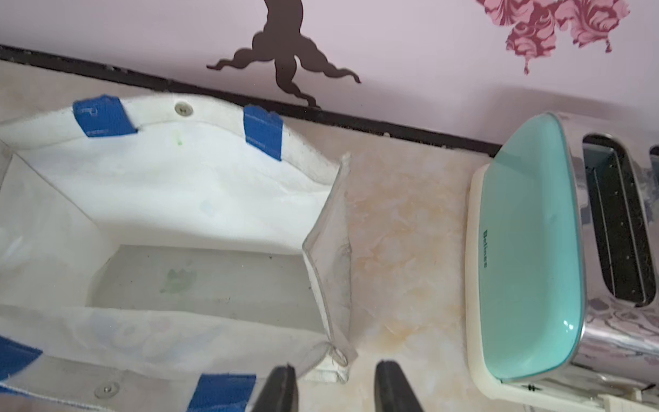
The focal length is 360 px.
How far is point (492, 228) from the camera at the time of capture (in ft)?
1.415

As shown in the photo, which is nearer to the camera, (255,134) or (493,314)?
(255,134)

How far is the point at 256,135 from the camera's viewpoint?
1.025 feet

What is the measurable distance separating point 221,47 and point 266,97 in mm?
103

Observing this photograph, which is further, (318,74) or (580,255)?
(318,74)

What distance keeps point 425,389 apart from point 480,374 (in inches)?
2.50

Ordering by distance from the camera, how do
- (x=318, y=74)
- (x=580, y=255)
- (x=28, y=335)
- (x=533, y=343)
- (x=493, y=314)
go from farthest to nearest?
1. (x=318, y=74)
2. (x=493, y=314)
3. (x=533, y=343)
4. (x=580, y=255)
5. (x=28, y=335)

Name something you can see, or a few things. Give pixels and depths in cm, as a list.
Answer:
- mint-and-steel toaster (617, 261): 29.9 cm

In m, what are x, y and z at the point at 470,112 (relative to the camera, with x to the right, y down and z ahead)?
(0.228, -0.142, 0.573)

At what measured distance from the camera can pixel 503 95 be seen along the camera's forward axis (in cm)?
53.5

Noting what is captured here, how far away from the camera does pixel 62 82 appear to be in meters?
0.606

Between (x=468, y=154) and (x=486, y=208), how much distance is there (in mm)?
125

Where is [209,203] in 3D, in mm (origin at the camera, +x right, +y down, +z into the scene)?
(-143, -5, 438)

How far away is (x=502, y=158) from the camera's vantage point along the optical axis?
0.445 m

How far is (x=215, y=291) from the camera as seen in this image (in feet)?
1.554

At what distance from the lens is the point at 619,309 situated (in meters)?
0.280

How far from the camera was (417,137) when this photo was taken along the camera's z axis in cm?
59.3

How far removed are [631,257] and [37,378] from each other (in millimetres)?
444
